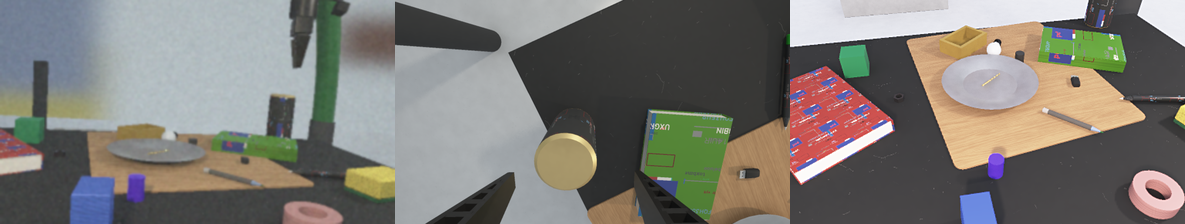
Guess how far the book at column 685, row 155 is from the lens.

The book at column 685, row 155 sits about 32.4 centimeters away.

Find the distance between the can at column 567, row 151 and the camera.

Looks like 22.0 centimeters.

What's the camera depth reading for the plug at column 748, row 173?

The depth is 35.0 centimeters.

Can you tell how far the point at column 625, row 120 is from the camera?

Approximately 34.0 centimeters.

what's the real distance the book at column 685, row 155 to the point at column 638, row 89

12.2 centimeters or so.

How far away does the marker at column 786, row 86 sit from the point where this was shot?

That's 31.8 centimeters.

